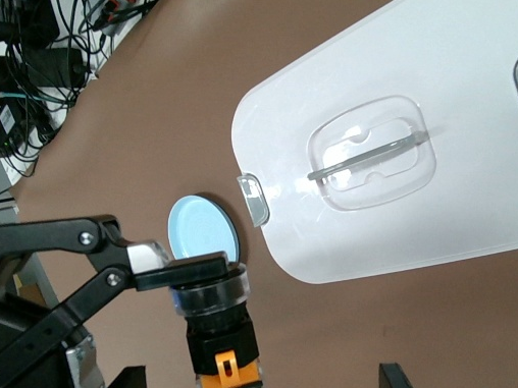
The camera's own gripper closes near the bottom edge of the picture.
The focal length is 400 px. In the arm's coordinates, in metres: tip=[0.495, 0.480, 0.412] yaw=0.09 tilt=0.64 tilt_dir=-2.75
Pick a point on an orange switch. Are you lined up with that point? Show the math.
Orange switch: at (220, 339)
Going straight down, the gripper lands at: (436, 224)
Error right in the picture ≈ -0.028 m
Error up in the picture ≈ 0.004 m
Picture right, in the arm's axes = (cos(yaw), sin(yaw)) = (cos(0.09), sin(0.09)) = (0.996, 0.090)
Picture up, in the arm's axes = (-sin(yaw), cos(yaw)) = (-0.090, 0.996)
Move = error right × picture right + error up × picture up = -0.028 × (0.996, 0.090) + 0.004 × (-0.090, 0.996) = (-0.028, 0.001) m
Goal = tip + move = (0.495, 0.480) + (-0.028, 0.001) = (0.467, 0.481) m
Distance to move = √((-0.028)² + 0.001²) = 0.028 m
Lined up (within 0.02 m)? 0.028 ≥ 0.02, so no
